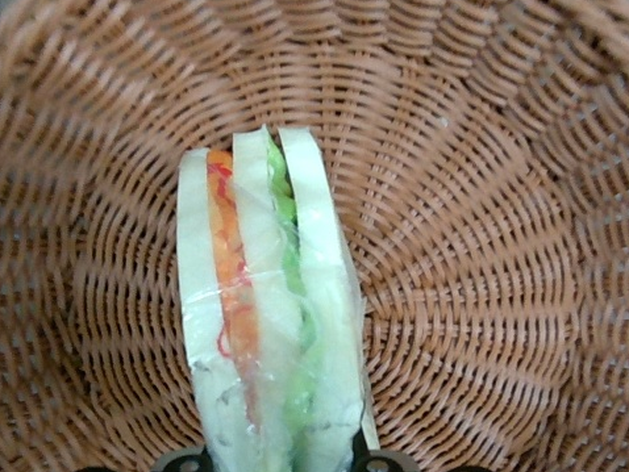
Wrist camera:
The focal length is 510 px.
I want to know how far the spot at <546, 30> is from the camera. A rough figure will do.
169 mm

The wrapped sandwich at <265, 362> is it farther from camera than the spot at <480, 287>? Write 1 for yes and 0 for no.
0

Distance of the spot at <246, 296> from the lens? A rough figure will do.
133 mm

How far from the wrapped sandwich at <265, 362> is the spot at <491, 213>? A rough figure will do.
120 mm

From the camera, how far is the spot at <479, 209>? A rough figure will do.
204 mm

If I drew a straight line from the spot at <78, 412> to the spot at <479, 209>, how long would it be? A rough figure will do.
191 mm

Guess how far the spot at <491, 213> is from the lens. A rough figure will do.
203 mm

